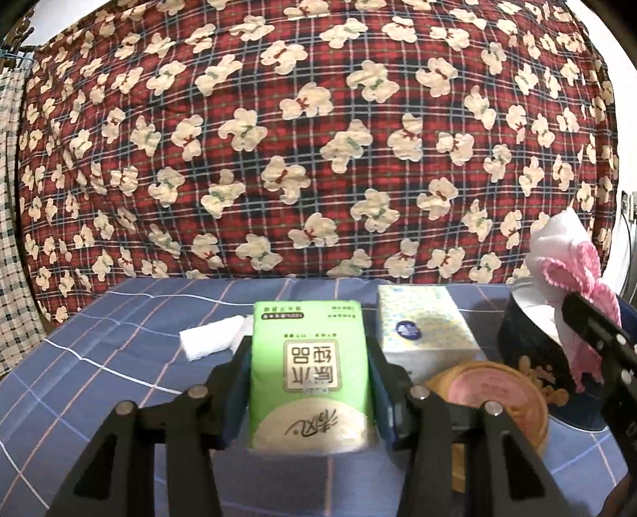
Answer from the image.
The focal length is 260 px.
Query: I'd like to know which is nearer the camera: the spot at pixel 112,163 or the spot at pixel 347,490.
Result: The spot at pixel 347,490
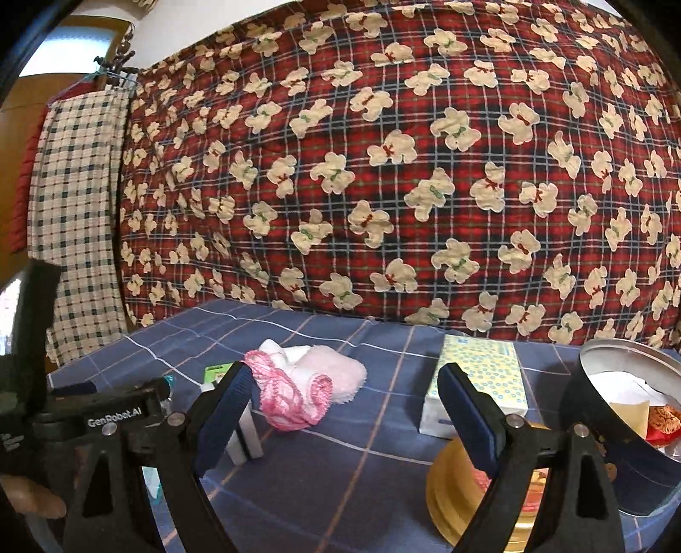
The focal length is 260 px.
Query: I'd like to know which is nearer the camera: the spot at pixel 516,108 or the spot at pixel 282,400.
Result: The spot at pixel 282,400
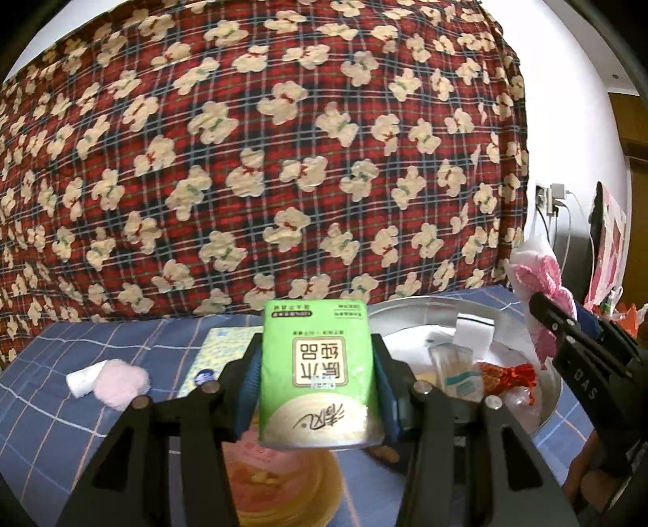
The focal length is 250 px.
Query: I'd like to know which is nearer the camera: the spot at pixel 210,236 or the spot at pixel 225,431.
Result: The spot at pixel 225,431
